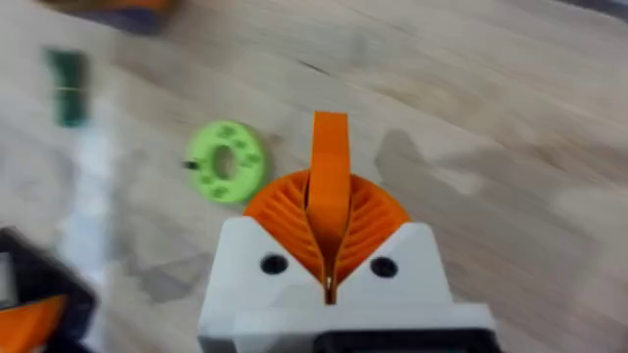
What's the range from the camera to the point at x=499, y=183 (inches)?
12.5 in.

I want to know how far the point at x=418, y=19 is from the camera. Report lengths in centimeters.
33.6 cm.

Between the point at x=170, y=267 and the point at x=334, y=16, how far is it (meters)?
0.334 m.

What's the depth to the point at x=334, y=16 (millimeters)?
358 mm.

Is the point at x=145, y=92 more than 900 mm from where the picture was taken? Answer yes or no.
No.

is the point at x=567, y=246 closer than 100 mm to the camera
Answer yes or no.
No.

